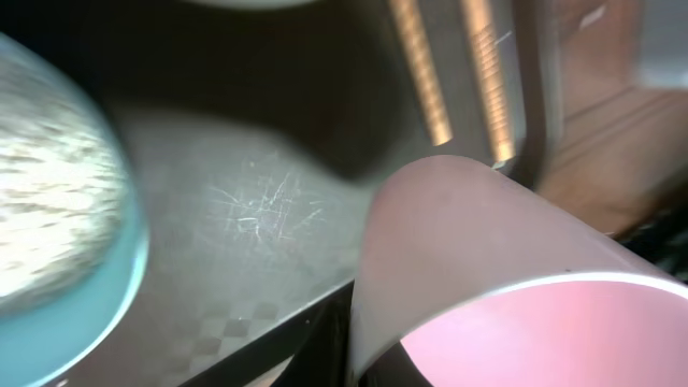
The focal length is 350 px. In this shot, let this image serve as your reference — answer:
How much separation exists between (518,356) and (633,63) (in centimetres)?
20.3

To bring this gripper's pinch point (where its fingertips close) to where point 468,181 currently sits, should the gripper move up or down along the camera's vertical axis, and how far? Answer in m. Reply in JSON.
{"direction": "up", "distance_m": 0.038}

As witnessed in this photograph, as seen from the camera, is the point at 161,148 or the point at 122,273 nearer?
the point at 122,273

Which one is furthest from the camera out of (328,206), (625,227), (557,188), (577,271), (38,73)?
(625,227)

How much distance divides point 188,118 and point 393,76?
3.49 inches

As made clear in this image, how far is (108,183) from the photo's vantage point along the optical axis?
120 mm

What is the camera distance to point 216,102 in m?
0.14

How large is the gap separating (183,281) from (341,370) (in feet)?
0.41

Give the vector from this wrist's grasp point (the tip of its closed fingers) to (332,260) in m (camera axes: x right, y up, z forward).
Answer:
(-0.006, -0.002, 0.091)

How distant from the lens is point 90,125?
0.12 m

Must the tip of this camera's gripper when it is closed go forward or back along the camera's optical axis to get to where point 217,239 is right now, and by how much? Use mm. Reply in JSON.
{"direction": "forward", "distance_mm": 63}

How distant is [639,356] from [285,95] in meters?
0.14

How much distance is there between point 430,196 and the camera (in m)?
0.10

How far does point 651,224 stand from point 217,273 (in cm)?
34.3

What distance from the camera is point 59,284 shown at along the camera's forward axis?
0.412ft

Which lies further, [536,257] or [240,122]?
[240,122]

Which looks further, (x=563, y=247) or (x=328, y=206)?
(x=328, y=206)

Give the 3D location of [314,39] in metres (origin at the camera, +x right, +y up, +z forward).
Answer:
(-0.013, 0.062, 0.139)

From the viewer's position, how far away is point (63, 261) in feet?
0.41

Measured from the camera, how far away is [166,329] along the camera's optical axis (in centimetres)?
16.7

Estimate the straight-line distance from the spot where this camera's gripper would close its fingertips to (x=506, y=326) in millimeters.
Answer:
58

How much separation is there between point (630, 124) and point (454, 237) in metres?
0.23

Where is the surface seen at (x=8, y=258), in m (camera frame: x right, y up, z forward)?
(-0.115, -0.022, 0.118)

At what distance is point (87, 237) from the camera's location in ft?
0.41

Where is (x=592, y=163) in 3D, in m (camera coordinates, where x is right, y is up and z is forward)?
(0.167, 0.021, 0.234)

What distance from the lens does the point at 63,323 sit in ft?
0.38

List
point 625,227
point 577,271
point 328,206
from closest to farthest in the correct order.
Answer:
point 577,271
point 328,206
point 625,227
